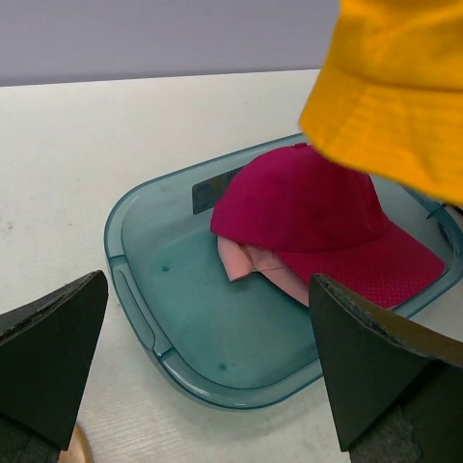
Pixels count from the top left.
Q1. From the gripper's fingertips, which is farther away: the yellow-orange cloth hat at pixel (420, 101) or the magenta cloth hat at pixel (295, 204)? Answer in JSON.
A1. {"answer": "magenta cloth hat"}

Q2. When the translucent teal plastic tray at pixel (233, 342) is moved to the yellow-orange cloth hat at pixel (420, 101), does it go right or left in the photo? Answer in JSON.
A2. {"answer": "right"}

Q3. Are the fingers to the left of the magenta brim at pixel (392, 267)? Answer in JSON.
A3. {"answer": true}

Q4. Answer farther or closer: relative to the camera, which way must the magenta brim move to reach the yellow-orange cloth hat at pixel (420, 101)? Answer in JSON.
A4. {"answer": "closer"}

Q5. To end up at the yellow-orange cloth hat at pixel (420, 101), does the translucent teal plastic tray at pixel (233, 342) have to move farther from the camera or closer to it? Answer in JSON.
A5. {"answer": "closer"}

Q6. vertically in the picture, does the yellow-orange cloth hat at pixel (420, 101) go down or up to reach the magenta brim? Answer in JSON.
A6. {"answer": "down"}

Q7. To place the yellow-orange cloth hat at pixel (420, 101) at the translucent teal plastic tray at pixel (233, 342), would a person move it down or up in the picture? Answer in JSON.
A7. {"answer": "down"}

